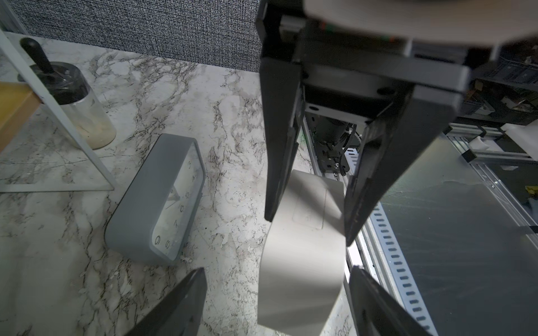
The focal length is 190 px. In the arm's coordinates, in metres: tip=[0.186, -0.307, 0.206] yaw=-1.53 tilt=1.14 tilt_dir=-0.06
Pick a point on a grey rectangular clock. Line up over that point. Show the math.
Grey rectangular clock: at (150, 223)
Where the gripper would land: (270, 281)
Gap right in the picture ≈ -0.106 m
Gap up in the picture ≈ 0.056 m
Picture right, in the arm's axes = (cos(yaw), sin(yaw)) = (cos(-1.53), sin(-1.53)) = (0.041, -0.999)
Picture up, in the arm's axes = (-sin(yaw), cos(yaw)) = (0.999, 0.041)
Move = gap right · picture right + gap up · picture up = -0.106 · (0.041, -0.999) + 0.056 · (0.999, 0.041) = (0.052, 0.108) m
Target = tip + move = (0.186, -0.307) + (0.052, 0.108) = (0.238, -0.199) m
Length of the move = √(0.052² + 0.108²) = 0.120 m
Lined up already (within 0.02 m)? 0.120 ≥ 0.02, so no
